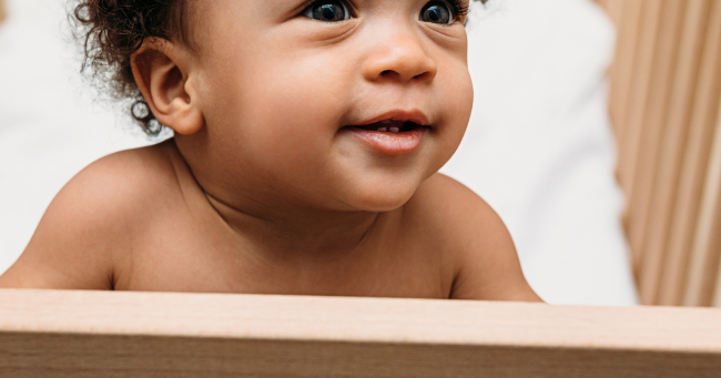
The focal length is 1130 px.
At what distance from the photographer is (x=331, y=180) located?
1.99 feet

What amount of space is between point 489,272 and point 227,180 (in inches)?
7.5

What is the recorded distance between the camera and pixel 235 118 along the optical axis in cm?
65

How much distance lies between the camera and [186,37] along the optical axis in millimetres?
669

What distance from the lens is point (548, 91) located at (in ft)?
4.62

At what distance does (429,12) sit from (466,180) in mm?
668

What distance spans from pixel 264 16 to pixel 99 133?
76 centimetres

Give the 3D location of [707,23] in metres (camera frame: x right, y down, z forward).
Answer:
(0.34, -0.16, 1.12)

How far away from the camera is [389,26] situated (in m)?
0.61

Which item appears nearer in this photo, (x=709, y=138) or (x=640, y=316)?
(x=640, y=316)

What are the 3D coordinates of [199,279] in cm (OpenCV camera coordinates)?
(-10, 6, 72)

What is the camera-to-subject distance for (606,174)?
53.8 inches

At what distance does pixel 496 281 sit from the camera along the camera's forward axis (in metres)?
0.76

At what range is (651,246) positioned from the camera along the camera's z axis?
124cm

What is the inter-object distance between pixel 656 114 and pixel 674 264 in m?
0.18

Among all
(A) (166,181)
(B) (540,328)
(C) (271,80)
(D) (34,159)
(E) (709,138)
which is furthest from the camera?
(D) (34,159)

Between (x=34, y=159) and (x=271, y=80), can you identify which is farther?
(x=34, y=159)

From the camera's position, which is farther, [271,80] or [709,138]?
[709,138]

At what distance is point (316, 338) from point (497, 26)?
3.69 ft

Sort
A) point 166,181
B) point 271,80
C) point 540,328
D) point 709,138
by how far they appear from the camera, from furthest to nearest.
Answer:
point 709,138, point 166,181, point 271,80, point 540,328

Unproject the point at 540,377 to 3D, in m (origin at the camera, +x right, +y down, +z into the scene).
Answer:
(0.07, 0.07, 0.43)

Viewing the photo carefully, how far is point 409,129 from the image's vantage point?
0.61 metres

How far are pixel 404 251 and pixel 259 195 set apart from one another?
0.12 metres
